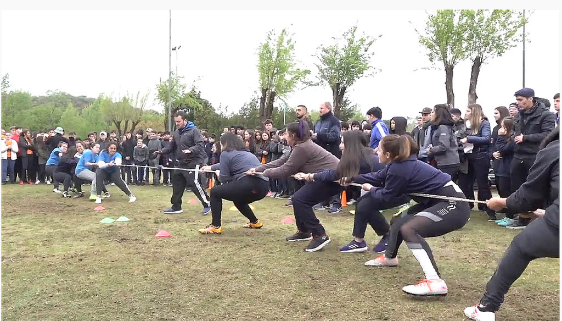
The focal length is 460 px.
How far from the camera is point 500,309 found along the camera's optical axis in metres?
3.77

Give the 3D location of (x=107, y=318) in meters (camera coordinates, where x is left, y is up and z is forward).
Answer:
(1.39, -1.27, 3.71)

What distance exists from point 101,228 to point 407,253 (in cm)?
476

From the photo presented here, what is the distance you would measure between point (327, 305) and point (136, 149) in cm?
1197

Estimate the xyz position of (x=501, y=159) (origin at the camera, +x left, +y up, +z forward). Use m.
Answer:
(-3.56, 0.01, 7.43)

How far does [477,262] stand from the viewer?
17.1 feet

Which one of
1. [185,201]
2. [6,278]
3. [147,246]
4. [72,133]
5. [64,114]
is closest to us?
[6,278]

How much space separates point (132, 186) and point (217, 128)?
25.3 m

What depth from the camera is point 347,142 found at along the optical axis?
5680 millimetres

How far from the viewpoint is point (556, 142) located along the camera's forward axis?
3.21 metres

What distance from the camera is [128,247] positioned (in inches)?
242

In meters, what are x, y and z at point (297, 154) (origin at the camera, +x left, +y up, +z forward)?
(-0.21, 0.08, 6.05)

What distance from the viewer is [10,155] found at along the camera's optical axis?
47.4ft

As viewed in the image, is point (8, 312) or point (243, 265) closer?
point (8, 312)

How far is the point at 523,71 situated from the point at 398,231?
22.4 m

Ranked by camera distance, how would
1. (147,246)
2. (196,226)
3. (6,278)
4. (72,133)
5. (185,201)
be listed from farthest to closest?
(72,133) → (185,201) → (196,226) → (147,246) → (6,278)

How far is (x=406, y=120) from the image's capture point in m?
8.21

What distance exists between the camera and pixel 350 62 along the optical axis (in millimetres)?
29641

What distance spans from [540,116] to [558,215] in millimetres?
3814

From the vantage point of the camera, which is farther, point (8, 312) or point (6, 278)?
point (6, 278)

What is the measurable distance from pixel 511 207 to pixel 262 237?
390cm

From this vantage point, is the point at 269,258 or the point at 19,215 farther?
the point at 19,215

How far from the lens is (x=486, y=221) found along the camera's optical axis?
7617 millimetres
